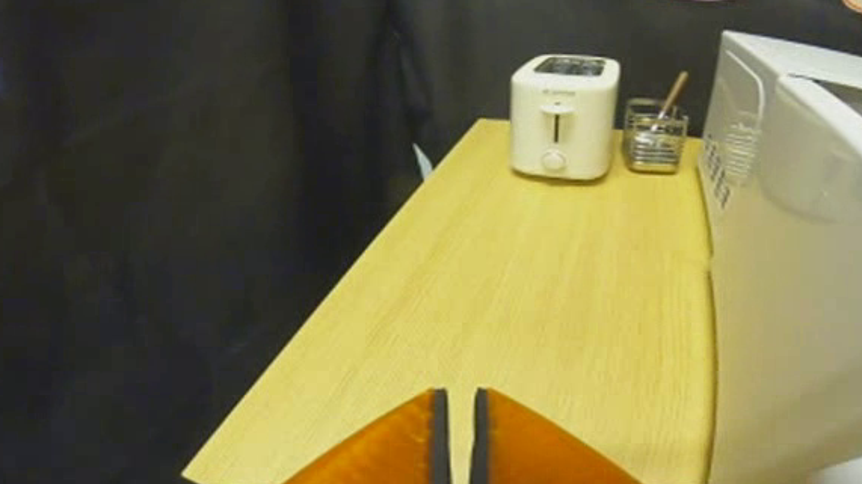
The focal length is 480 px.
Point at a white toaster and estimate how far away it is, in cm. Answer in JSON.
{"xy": [559, 83], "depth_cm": 51.6}
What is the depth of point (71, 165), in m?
0.32
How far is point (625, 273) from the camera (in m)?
0.45
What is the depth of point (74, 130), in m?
0.32
